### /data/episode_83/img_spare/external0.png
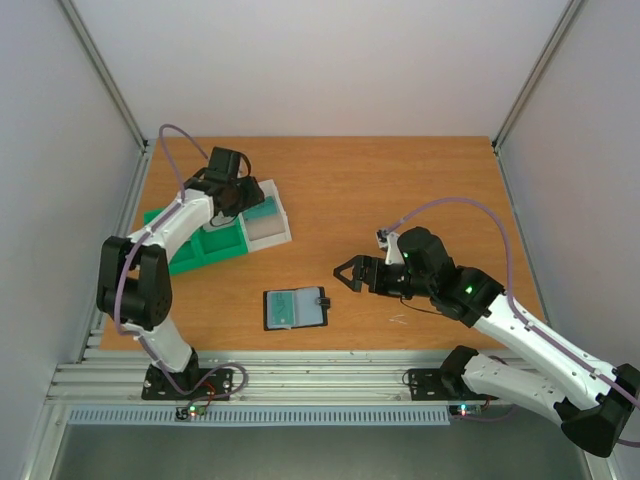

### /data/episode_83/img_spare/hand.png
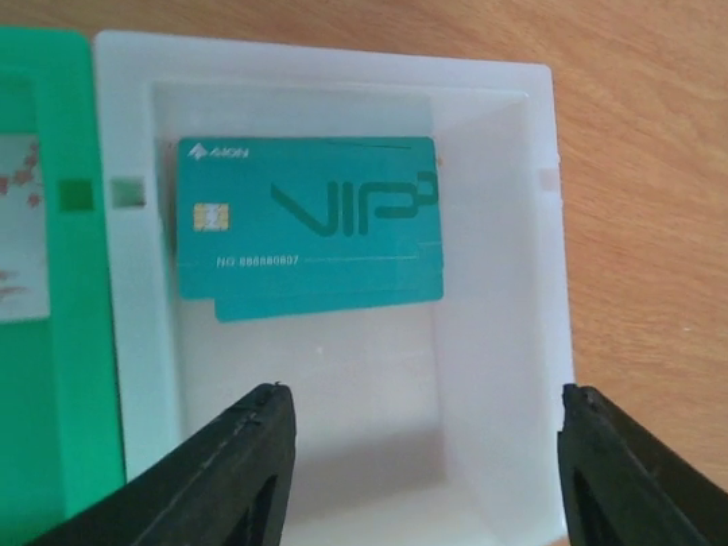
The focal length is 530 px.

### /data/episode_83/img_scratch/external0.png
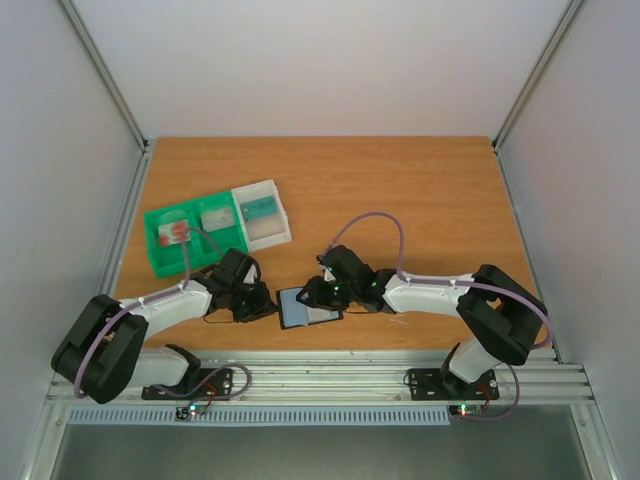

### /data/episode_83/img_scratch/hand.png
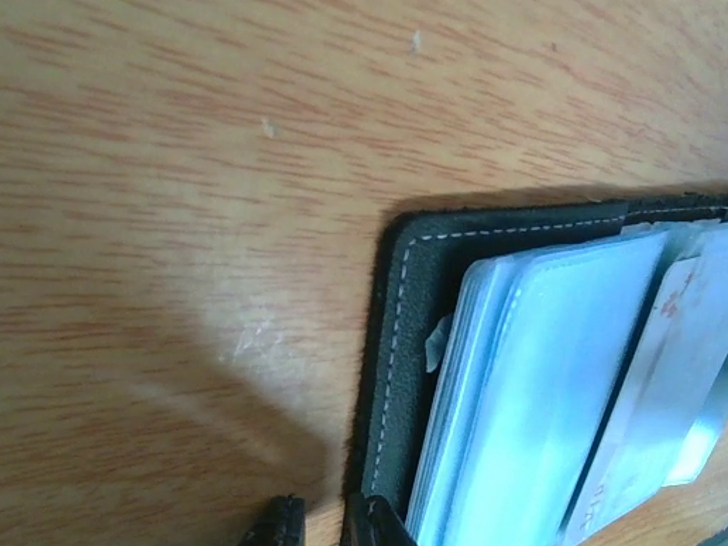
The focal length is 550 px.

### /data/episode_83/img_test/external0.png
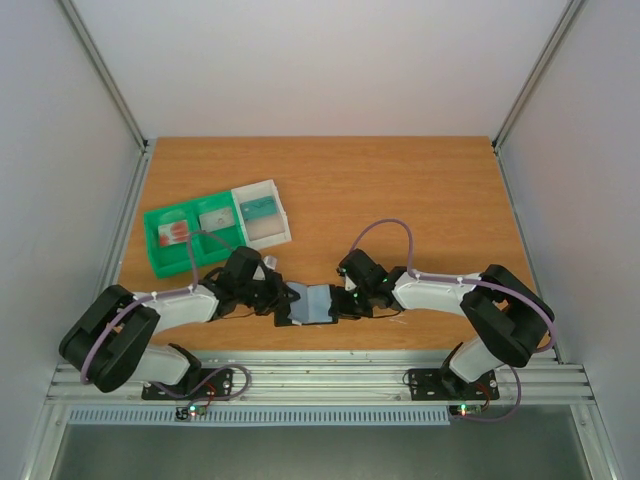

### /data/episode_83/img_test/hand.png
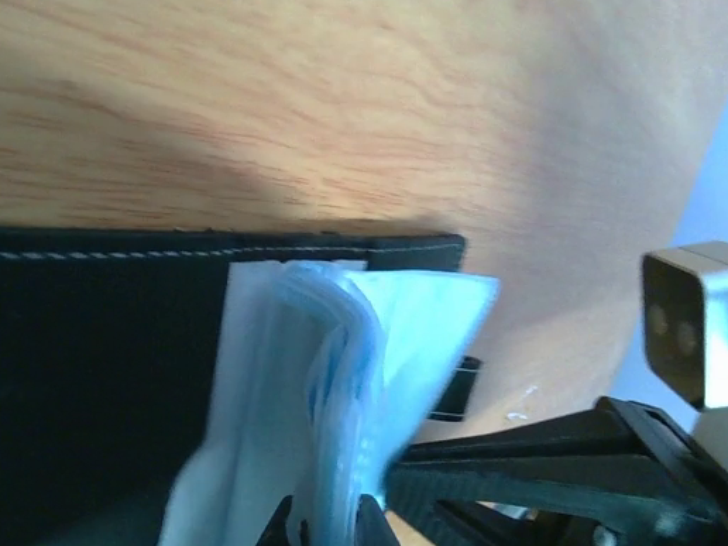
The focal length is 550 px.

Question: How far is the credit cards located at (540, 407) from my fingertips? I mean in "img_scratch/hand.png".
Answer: Close to 0.047 m.

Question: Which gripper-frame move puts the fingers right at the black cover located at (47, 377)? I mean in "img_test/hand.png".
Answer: Shift 0.041 m left, 0.031 m up and 0.002 m back.

